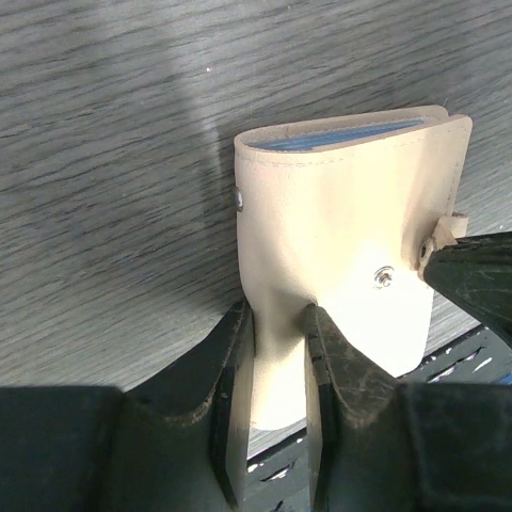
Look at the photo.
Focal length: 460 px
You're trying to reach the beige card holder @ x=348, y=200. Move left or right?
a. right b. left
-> a.
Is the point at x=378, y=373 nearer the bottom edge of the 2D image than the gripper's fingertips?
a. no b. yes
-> b.
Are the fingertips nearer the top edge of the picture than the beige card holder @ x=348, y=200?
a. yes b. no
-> b.
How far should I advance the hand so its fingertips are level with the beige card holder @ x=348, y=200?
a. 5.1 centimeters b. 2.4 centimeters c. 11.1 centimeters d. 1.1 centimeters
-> d.
